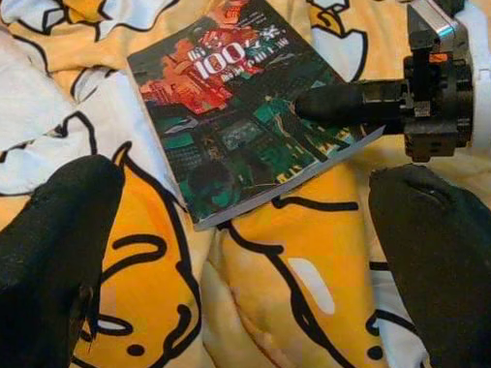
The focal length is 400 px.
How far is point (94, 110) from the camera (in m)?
0.359
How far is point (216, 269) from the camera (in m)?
0.269
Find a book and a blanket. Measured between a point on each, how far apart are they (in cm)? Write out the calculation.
Book: pixel (221, 83), depth ≈ 32.5 cm
Blanket: pixel (279, 292), depth ≈ 24.9 cm
Difference in the image plane ≈ 14.8 cm
Depth difference = 32.5 − 24.9 = 7.6 cm
Straight-line distance = √(difference in the image plane² + depth difference²) = √(14.8² + 7.6²) = 16.6 cm
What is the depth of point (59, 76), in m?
0.426
